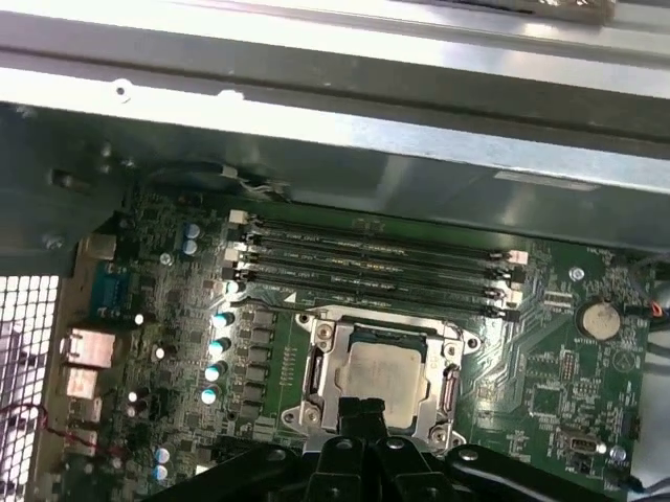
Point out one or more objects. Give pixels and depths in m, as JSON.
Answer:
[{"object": "cpu", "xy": [385, 367], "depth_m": 0.222}]

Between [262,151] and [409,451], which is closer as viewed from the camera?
[409,451]

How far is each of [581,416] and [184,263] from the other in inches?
9.31

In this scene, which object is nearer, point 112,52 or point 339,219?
point 112,52

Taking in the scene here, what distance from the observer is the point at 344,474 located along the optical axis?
0.10 metres

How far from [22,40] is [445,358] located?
0.21m

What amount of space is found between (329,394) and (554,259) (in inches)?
5.69

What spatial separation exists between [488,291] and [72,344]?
21.6 centimetres

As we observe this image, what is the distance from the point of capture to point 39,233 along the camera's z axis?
0.16 meters

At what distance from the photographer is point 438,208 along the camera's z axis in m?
0.20

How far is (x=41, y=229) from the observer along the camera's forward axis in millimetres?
156

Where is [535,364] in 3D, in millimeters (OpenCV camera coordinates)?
(112, 60, 228)

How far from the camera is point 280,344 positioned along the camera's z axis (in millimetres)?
231

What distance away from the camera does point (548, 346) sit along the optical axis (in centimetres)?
22.8

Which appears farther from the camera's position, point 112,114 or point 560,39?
point 560,39

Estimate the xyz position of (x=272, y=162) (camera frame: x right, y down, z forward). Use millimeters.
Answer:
(-24, -38, 168)

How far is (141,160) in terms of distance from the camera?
0.18m

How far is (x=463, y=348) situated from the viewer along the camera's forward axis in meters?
0.23
